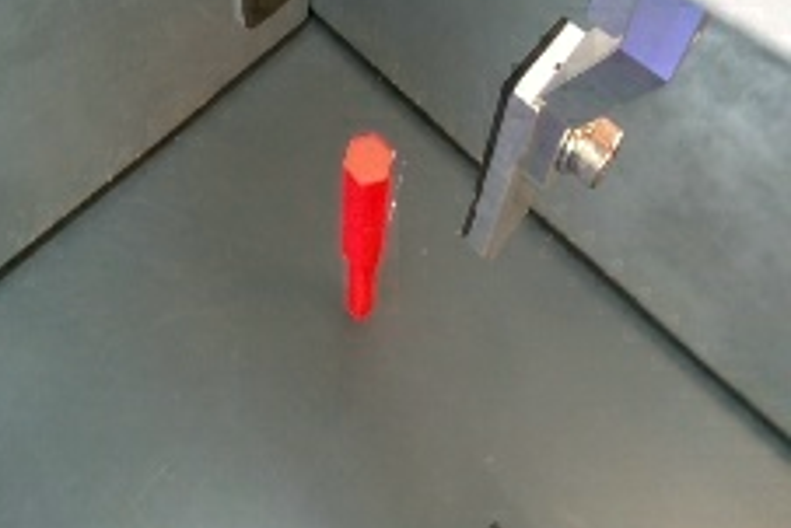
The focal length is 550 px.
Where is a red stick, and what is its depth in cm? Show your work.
Location: (362, 222)
Opposite edges: (341, 227), (386, 227)
Apparent size = 386 - 341 = 45 px
Physical size ~ 2.2 cm
Distance from the camera = focal length * physical size / apparent size = 550 * 2.2 / 45 = 26.9 cm
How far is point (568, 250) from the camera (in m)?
0.346
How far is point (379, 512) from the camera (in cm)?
27.4
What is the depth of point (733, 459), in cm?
28.6
